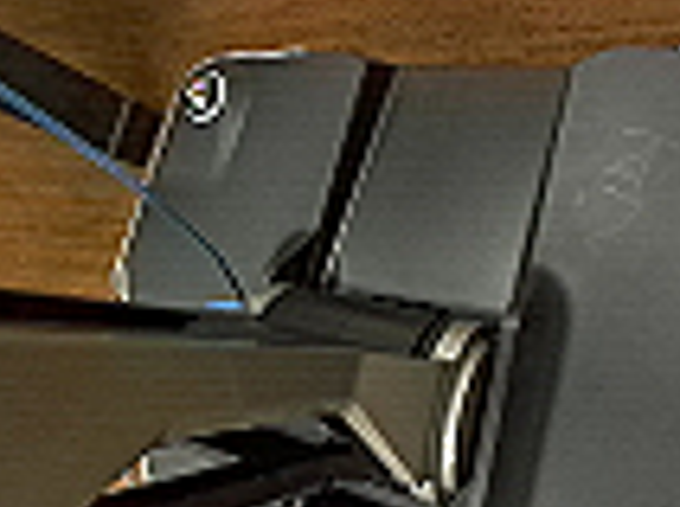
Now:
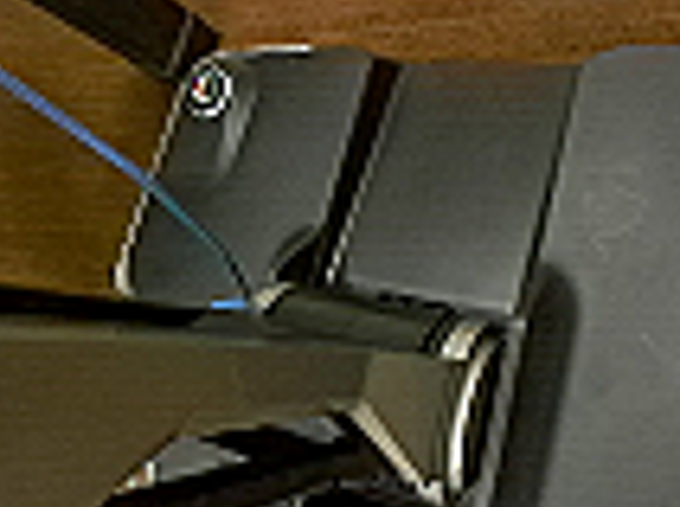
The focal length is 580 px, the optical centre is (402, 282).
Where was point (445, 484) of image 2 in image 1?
[438, 485]
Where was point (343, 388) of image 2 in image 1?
[334, 389]
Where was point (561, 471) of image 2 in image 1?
[554, 472]
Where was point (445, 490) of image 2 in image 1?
[439, 491]
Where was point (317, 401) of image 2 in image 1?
[308, 402]
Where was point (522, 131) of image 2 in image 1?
[514, 134]
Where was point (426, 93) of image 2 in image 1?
[419, 96]
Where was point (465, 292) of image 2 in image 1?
[458, 292]
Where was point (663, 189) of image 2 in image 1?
[654, 190]
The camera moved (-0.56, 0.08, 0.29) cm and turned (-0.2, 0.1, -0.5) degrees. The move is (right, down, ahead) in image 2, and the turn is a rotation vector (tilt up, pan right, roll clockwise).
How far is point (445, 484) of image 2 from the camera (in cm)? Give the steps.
Same point in image 1: (438, 485)
Lens distortion: small
With the camera's turn undone = (438, 485) rotated by (0.2, -0.1, 0.5) degrees = (435, 483)
Shift in x = 435 − 445 = -10 px
Pixels from centre = 435 − 402 = 33 px
Depth = (focal length × move right − pixels from centre × move ahead) / shift = (580 × (-0.56) − 33 × 0.29) / (-10) = (-324.8 − 9.57) / (-10) = -334.37 / (-10) = 33.4 cm
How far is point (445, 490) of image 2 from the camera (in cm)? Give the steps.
Same point in image 1: (439, 491)
Lens distortion: small
With the camera's turn undone = (439, 491) rotated by (0.2, -0.1, 0.5) degrees = (436, 489)
Shift in x = 436 − 445 = -9 px, too small to triangulate
Estimated depth ≈ 35.4 cm
